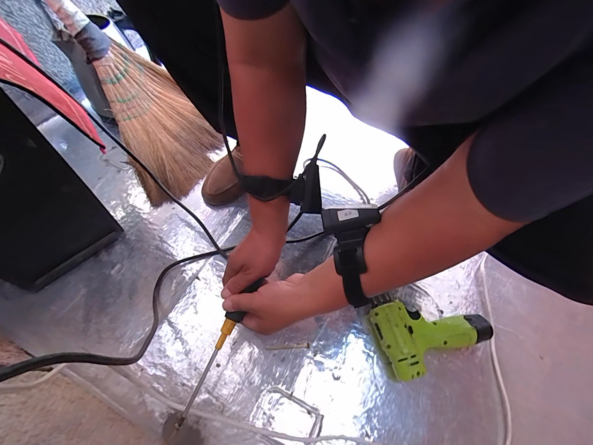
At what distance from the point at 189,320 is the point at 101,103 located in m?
0.555

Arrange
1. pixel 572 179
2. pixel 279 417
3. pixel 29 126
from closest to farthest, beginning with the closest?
1. pixel 572 179
2. pixel 29 126
3. pixel 279 417

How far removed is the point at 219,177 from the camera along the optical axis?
0.587 metres

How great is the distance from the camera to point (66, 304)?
0.450 meters

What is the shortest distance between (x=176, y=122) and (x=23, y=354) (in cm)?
51.1

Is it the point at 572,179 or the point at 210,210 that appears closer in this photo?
the point at 572,179

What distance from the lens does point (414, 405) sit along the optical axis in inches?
16.60

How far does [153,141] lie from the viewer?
57.5 centimetres

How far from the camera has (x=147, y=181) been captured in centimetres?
56.9

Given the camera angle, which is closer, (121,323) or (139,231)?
(121,323)

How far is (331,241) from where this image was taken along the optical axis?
1.877ft

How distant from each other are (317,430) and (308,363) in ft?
0.293

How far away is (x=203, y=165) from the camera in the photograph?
0.648 metres

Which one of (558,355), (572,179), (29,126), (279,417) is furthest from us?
(558,355)

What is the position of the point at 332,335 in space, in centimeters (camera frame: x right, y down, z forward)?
(6.4, 20.1, 46.9)

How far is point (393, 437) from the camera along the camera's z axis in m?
0.396

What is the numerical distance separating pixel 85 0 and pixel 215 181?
0.533 m

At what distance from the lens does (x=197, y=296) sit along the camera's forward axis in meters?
0.485

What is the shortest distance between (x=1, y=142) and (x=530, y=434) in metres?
0.832

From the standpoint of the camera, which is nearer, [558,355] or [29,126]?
[29,126]

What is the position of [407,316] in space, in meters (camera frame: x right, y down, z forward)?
(0.193, 0.163, 0.459)

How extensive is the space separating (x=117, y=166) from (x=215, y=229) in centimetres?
30.2

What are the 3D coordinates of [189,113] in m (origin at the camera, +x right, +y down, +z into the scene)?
(-0.271, -0.276, 0.665)
